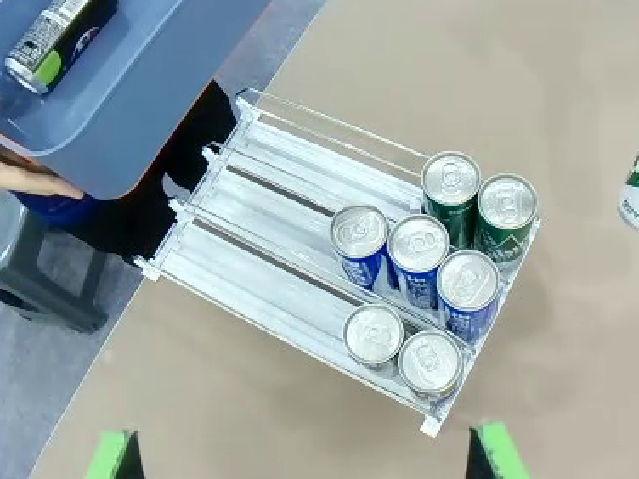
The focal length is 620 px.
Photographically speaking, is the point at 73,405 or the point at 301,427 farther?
the point at 73,405

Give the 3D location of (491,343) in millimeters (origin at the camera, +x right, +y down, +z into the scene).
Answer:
(177, 106, 603)

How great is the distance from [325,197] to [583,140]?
0.307 m

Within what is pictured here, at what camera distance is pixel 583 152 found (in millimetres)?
650

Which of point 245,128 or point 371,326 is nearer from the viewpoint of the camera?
point 371,326

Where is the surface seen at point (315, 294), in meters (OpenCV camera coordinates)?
(-0.004, 0.059, 0.651)

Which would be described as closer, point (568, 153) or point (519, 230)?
point (519, 230)

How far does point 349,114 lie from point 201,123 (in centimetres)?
27.6

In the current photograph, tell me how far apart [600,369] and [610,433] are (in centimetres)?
6.7

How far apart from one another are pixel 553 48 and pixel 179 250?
521 millimetres

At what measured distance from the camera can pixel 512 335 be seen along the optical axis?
0.600m

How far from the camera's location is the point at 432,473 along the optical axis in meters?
0.570

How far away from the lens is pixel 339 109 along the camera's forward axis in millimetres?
729

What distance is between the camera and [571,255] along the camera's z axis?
615 mm

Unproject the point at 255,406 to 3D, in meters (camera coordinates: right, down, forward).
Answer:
(-0.067, 0.177, 0.627)

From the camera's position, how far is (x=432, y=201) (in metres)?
0.517

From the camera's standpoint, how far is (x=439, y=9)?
0.753 metres

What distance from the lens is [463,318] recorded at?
19.44 inches

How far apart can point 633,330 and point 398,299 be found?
0.825ft

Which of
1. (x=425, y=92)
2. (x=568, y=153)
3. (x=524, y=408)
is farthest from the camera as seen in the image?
(x=425, y=92)

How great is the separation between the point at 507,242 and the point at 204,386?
13.88 inches

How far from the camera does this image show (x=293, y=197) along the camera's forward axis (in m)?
0.696

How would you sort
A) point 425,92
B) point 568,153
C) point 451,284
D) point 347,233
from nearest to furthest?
point 451,284
point 347,233
point 568,153
point 425,92
